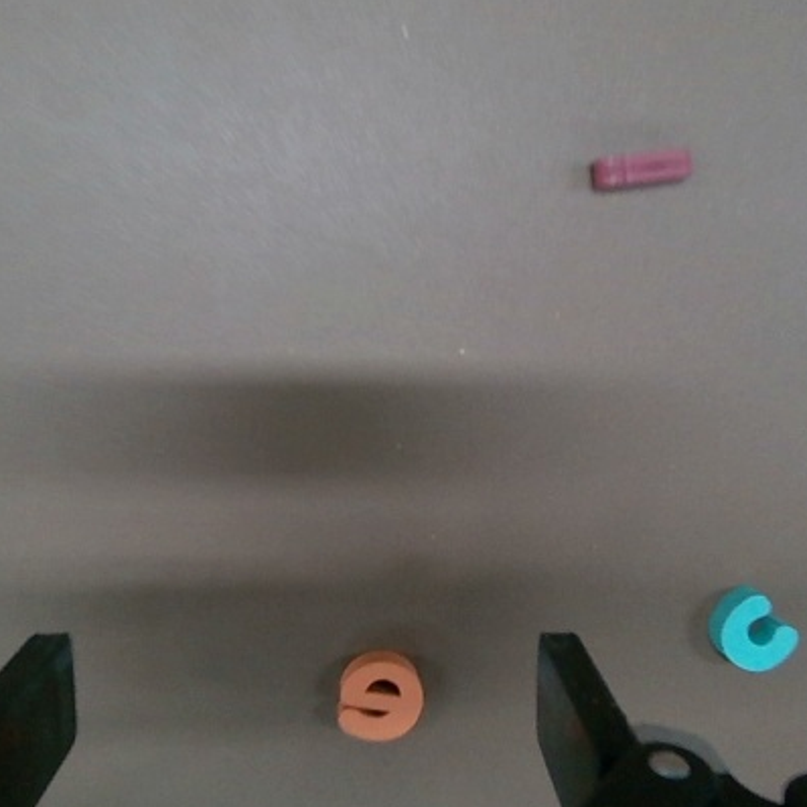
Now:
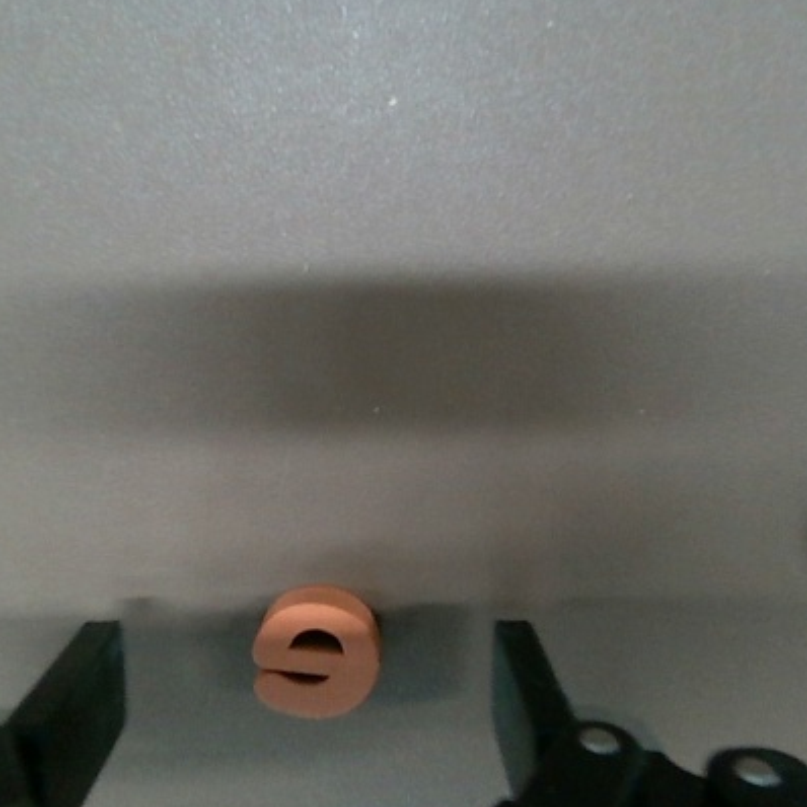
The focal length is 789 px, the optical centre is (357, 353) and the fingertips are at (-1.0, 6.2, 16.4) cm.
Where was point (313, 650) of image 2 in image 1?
[380, 693]
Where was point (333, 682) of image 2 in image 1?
[392, 714]
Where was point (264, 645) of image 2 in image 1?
[347, 689]
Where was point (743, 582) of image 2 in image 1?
[651, 659]
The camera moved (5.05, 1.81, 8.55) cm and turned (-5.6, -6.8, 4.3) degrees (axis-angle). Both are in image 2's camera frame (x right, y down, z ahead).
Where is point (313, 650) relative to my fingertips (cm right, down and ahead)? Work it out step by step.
Match in image 1: (380, 693)
Lens distortion: small
Without the rotation = (380, 693) rotated by (5.6, 6.8, -4.3) degrees = (494, 602)
Shift in x = 494 - 313 = 181 px
Pixels from centre = 494 - 357 = 137 px
Depth = (focal length * move right - pixels from centre * move ahead) / shift = (789 * 5.05 - 137 * 8.55) / 181 = (3984.45 - 1171.35) / 181 = 2813.1 / 181 = 15.5 cm
Right of the camera = (x - centre x) * depth / focal length = (313 - 357) * 15.5 / 789 = -0.9 cm
Down from the camera = (y - centre y) * depth / focal length = (650 - 353) * 15.5 / 789 = 5.8 cm
Offset = (right, down, depth) - fingertips = (-0.9, 5.8, 15.5) - (-1.0, 6.2, 16.4) = (0.1, -0.4, -0.9) cm
Between the fingers? yes
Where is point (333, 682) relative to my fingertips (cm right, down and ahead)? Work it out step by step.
Match in image 1: (392, 714)
Lens distortion: small
Without the rotation = (392, 714) rotated by (5.6, 6.8, -4.3) degrees = (507, 622)
Shift in x = 507 - 333 = 174 px
Pixels from centre = 507 - 357 = 150 px
Depth = (focal length * move right - pixels from centre * move ahead) / shift = (789 * 5.05 - 150 * 8.55) / 174 = (3984.45 - 1282.5) / 174 = 2701.95 / 174 = 15.5 cm
Right of the camera = (x - centre x) * depth / focal length = (333 - 357) * 15.5 / 789 = -0.5 cm
Down from the camera = (y - centre y) * depth / focal length = (682 - 353) * 15.5 / 789 = 6.5 cm
Offset = (right, down, depth) - fingertips = (-0.5, 6.5, 15.5) - (-1.0, 6.2, 16.4) = (0.5, 0.3, -0.9) cm
Between the fingers? yes
